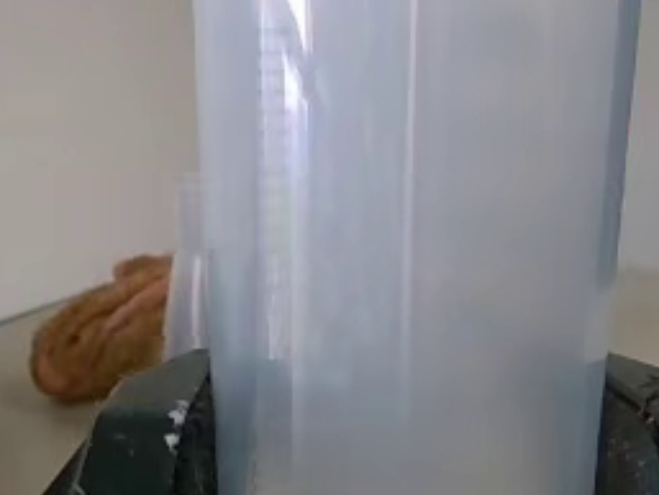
**Question:** From the viewpoint of this shot, is point x=96, y=493 under 0.03 m away?
**Answer:** no

**Question:** Find the real distance, not the image one, between point x=350, y=173 and point x=478, y=162.
**Answer:** They're about 0.010 m apart.

**Question:** Work out how far point x=629, y=380 is from the camera's viewpoint.
**Answer:** The camera is 0.088 m from point x=629, y=380.

**Question:** What's the distance to point x=350, y=173 from the camera position?
**Answer:** It's roughly 0.080 m from the lens.

**Question:** Let me know the depth of point x=124, y=393.
**Answer:** Depth: 0.087 m.

**Question:** If I'm looking through this camera, how far away is point x=373, y=211?
**Answer:** 0.080 m from the camera.

**Question:** Estimate the distance between the camera and point x=211, y=491.
**Answer:** Approximately 0.090 m.

